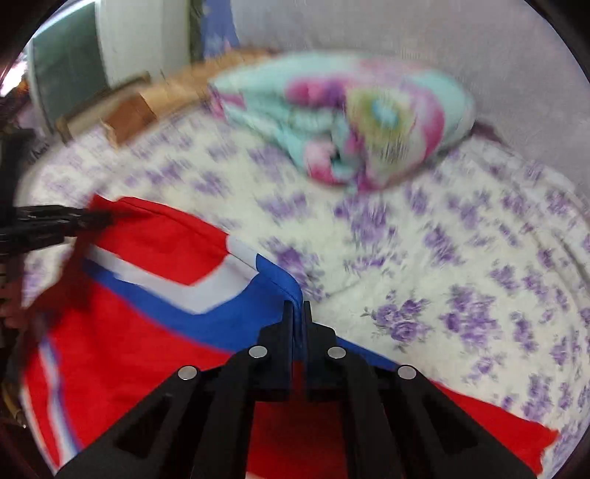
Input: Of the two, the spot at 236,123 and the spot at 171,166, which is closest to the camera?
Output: The spot at 171,166, I think.
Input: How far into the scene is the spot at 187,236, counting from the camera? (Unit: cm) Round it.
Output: Roughly 19cm from the viewpoint.
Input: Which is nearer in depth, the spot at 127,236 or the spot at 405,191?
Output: I'd say the spot at 127,236.
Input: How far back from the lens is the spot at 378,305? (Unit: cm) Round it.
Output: I'd say 17cm.
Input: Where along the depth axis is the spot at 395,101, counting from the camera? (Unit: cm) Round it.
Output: It's roughly 20cm from the lens.
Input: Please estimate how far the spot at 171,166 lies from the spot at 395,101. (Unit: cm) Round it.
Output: Estimated: 31cm.
